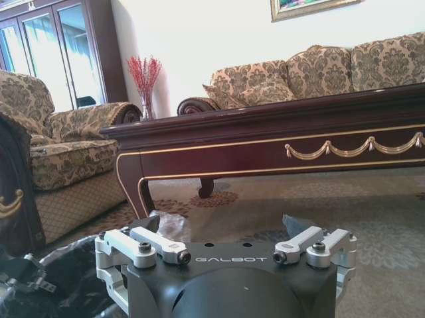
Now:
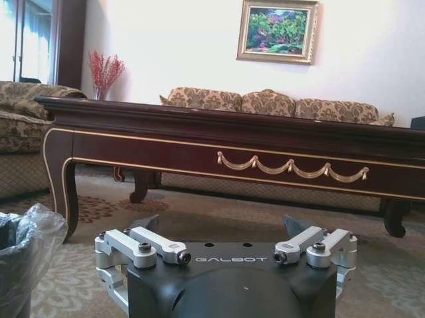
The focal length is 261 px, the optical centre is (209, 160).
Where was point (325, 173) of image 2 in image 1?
[416, 144]
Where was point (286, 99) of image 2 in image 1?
[337, 51]
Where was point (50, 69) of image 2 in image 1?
[98, 85]
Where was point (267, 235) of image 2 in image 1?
[349, 211]
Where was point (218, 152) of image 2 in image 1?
[286, 145]
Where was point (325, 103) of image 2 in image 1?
[387, 43]
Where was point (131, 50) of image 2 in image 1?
[163, 44]
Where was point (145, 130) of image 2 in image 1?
[206, 138]
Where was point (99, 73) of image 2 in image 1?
[140, 76]
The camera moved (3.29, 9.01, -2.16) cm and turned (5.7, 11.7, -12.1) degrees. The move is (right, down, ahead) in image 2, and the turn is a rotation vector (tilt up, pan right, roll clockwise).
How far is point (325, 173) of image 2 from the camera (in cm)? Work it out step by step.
In image 1: (416, 144)
Lens distortion: small
With the camera's turn undone = (416, 144) rotated by (-5.7, -11.7, 12.1) degrees = (338, 204)
Disparity in y = 204 - 173 = 31 px
Pixels from centre = 204 - 160 = 44 px
Depth = (focal length × move down - pixels from centre × move ahead) / disparity = (261 × 9.01 - 44 × (-2.16)) / 31 = (2351.61 - (-95.04)) / 31 = 2446.65 / 31 = 78.9 cm
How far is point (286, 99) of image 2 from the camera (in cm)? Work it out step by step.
In image 1: (337, 51)
Lens distortion: small
With the camera's turn undone = (337, 51) rotated by (-5.7, -11.7, 12.1) degrees = (289, 108)
Disparity in y = 108 - 99 = 9 px, too small to triangulate
Depth by eye ≈ 255.7 cm
